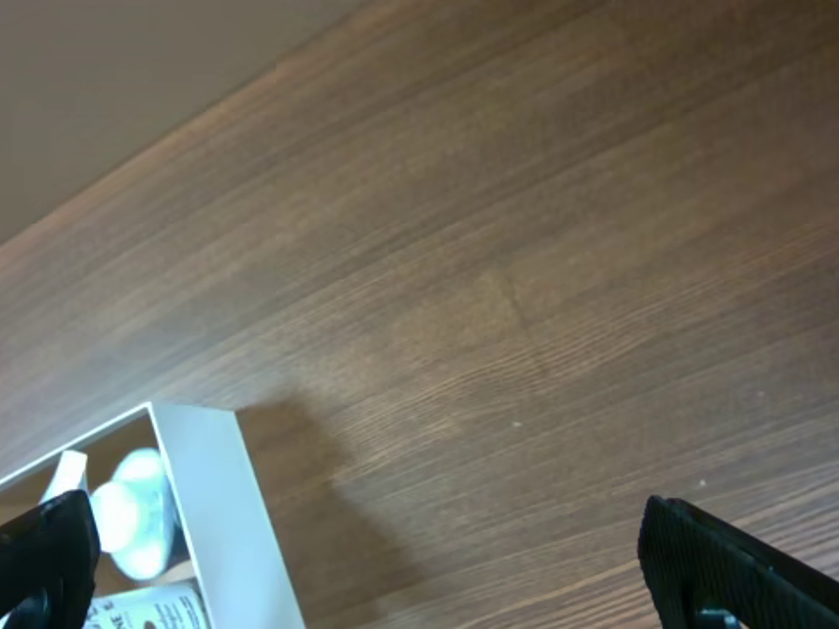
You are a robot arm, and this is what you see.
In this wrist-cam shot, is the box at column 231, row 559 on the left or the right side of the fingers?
left

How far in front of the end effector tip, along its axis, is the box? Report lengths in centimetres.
about 19.8 centimetres

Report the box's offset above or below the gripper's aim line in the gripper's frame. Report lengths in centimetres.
down: 23.2 centimetres

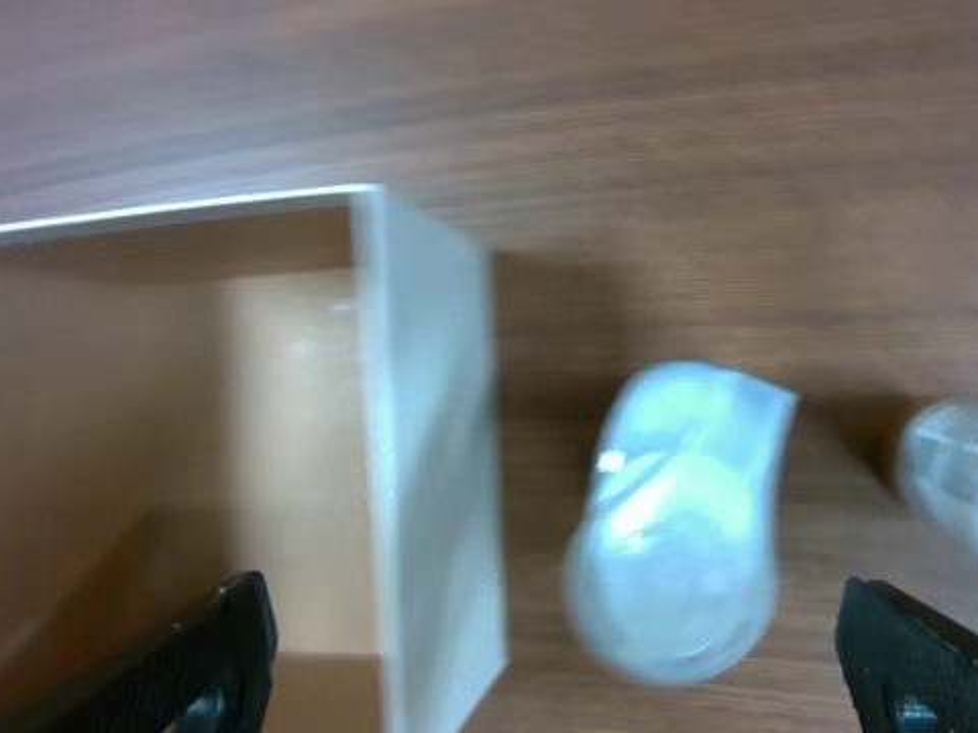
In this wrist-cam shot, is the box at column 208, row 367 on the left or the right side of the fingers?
left

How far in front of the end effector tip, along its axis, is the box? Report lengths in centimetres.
about 21.8 centimetres

